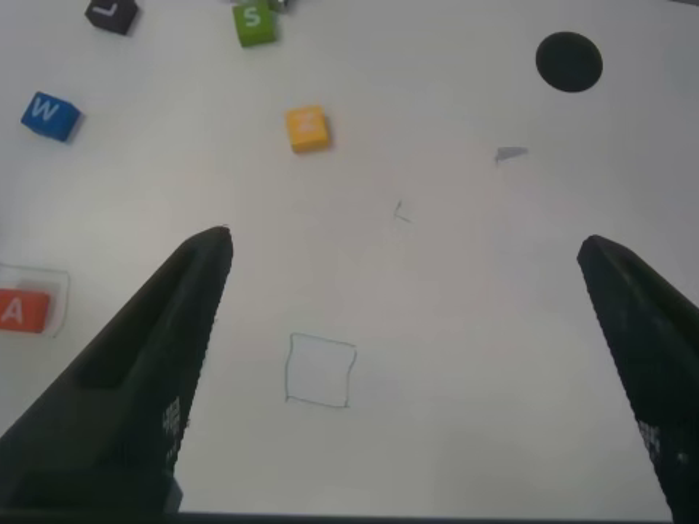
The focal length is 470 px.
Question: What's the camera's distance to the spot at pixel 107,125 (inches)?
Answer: 15.5 in.

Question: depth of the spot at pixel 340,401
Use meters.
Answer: 0.349 m.

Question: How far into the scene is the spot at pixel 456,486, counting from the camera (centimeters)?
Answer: 33.7 cm.

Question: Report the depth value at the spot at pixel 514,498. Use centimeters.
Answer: 33.5 cm.

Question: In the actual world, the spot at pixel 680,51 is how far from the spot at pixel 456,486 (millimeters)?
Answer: 418 mm.

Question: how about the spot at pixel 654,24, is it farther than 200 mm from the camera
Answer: Yes.

